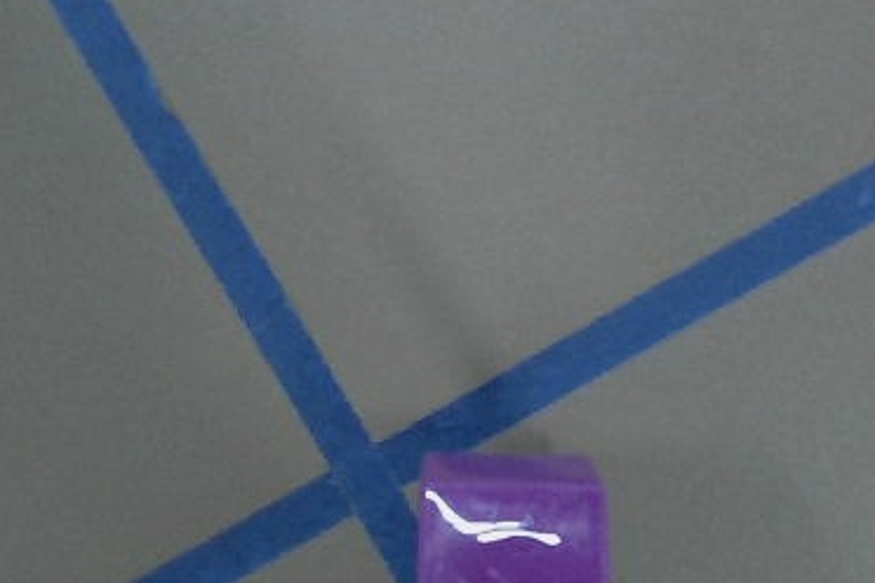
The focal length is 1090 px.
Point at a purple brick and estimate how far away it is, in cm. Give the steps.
Pixel: (511, 565)
Opposite edges: (419, 568), (608, 568)
Size in the image = 608 − 419 = 189 px
True size ≈ 3.1 cm
Distance = focal length × true size / size in the image = 1090 × 3.1 / 189 = 17.9 cm
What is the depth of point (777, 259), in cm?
20.6
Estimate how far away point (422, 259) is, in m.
0.209
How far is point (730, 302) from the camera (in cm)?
20.7
